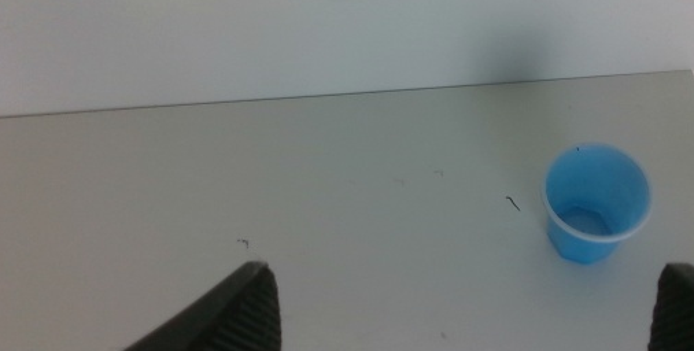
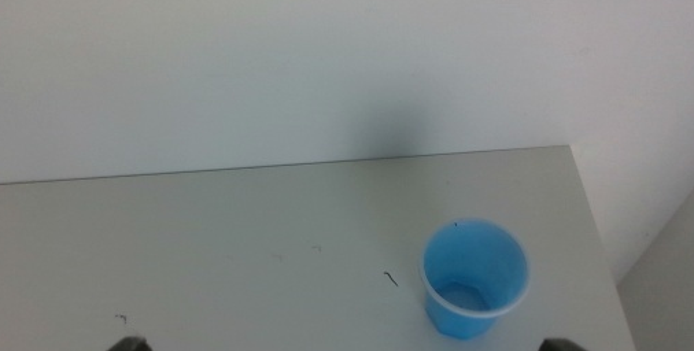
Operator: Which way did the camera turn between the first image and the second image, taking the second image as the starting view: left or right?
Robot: Left.
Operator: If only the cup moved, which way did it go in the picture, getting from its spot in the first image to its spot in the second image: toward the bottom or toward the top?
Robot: Toward the bottom.
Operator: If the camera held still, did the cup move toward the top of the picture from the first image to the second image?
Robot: No.
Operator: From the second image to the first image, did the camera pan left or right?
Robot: Left.
